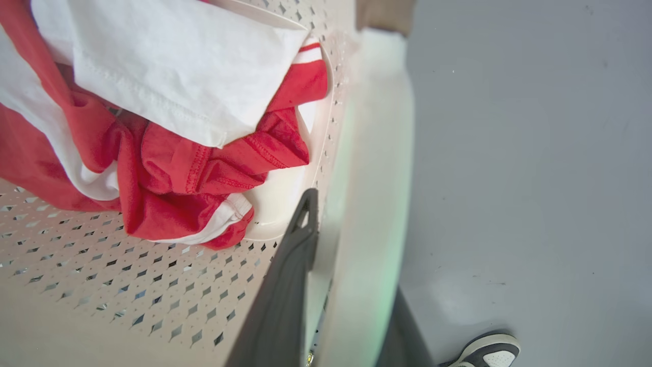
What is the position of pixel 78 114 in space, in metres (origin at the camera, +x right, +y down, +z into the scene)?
(-0.141, -0.039, 0.139)

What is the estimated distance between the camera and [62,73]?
13.8 cm

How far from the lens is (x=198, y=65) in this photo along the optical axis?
15.3 cm

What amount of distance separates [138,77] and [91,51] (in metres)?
0.024

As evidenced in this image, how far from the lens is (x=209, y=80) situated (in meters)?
0.158

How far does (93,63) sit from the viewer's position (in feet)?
0.440

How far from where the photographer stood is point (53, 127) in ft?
0.464

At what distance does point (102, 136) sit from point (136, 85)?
0.039 metres

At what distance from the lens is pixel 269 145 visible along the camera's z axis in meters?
0.182

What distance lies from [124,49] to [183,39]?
0.033 m

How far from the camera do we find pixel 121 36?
0.137 meters

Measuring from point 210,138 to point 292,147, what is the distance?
0.060 meters

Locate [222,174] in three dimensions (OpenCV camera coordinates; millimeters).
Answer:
(-73, -5, 180)

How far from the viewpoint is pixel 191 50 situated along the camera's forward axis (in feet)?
0.490
